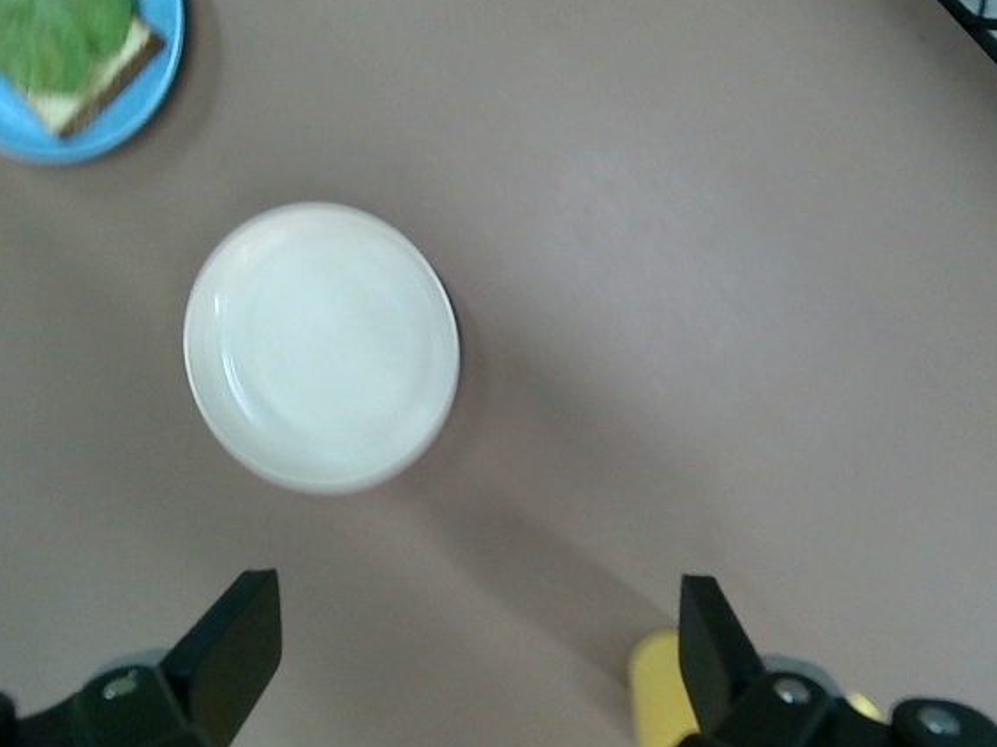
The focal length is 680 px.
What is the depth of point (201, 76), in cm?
49.3
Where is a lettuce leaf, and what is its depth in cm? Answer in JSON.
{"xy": [46, 6], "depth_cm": 46.1}
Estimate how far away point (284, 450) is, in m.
0.498
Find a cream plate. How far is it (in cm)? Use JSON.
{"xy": [321, 344], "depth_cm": 49.6}
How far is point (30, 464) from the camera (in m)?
0.530
